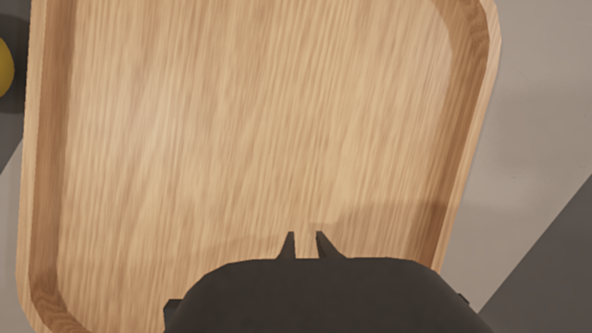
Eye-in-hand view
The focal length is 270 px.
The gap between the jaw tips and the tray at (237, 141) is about 8 cm.
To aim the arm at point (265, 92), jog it 3 cm to the left and 9 cm up.
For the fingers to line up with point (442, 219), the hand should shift 10 cm to the right.
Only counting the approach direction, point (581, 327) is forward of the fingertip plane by 4 cm.
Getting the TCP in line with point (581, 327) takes 24 cm to the right and 10 cm down.
